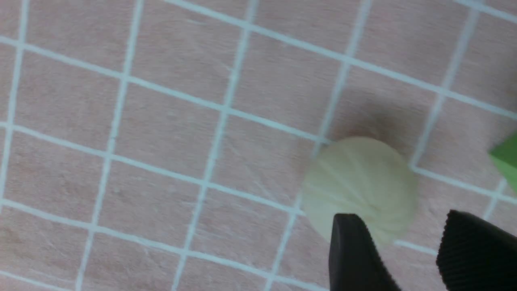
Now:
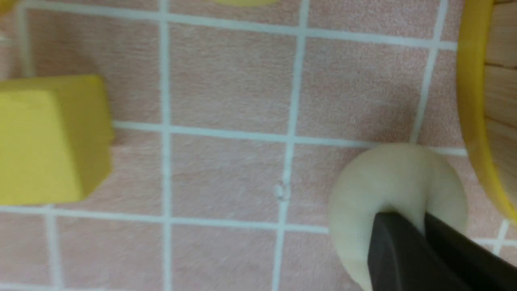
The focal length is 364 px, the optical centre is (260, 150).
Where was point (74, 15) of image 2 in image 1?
out of view
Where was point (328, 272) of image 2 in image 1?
[499, 78]
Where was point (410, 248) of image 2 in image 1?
on the gripper
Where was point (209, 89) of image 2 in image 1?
out of view
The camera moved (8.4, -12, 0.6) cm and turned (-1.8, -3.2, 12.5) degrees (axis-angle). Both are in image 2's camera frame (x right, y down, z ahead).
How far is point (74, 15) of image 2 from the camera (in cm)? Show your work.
Match in image 1: out of view, so can't triangulate
Depth by eye ≈ 12.8 cm
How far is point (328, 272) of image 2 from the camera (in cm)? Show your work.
Match in image 1: (499, 78)
Lens distortion: small
Without the rotation = (499, 78) rotated by (1.8, 3.2, -12.5) degrees = (508, 8)
Shift in y = 8 - 272 = -264 px
Pixels from centre = 8 - 150 = -142 px
Depth = (focal length · move down - pixels from centre · move ahead) / shift = (364 · (-12) - (-142) · 0.6) / (-264) = (-4368 - (-85.2)) / (-264) = -4282.8 / (-264) = 16.2 cm
